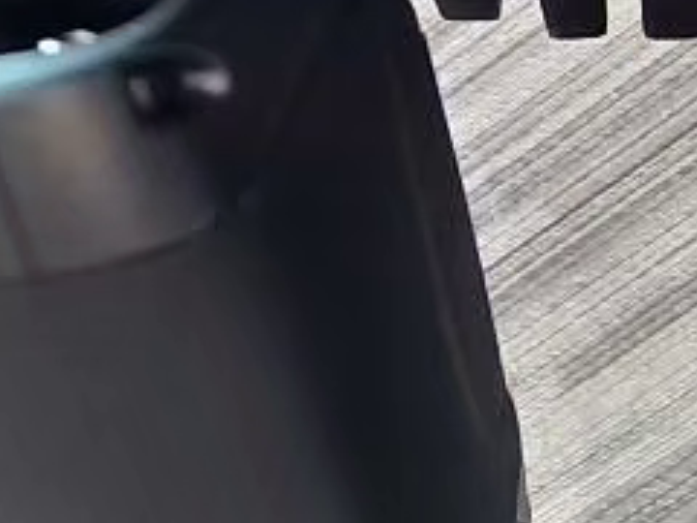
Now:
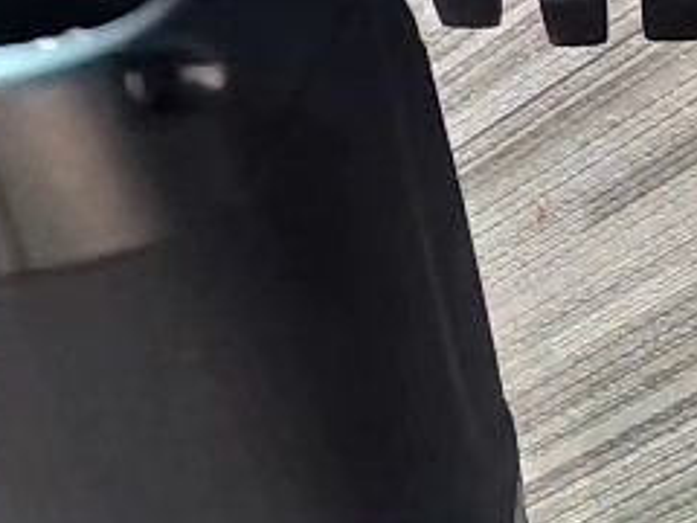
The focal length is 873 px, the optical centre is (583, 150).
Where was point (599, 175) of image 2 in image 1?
[570, 339]
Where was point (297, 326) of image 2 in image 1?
on the gripper
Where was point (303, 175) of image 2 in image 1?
on the gripper
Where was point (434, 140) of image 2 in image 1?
on the gripper
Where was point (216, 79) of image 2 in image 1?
on the gripper
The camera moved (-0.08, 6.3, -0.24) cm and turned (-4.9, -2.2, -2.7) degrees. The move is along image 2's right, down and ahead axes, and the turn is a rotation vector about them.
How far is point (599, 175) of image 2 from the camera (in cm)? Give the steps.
In image 1: (570, 339)
Lens distortion: small
With the camera's turn undone = (570, 339) rotated by (4.9, 2.2, 2.7) degrees = (596, 262)
Shift in y = 262 - 175 = 87 px
Pixels from centre = 262 - 150 = 112 px
Depth = (focal length * move down - pixels from centre * move ahead) / shift = (873 * 6.3 - 112 * (-0.24)) / 87 = (5499.9 - (-26.88)) / 87 = 5526.78 / 87 = 63.5 cm
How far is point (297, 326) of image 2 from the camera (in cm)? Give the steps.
In image 1: it moves with the camera, so can't triangulate
Depth: about 4.7 cm
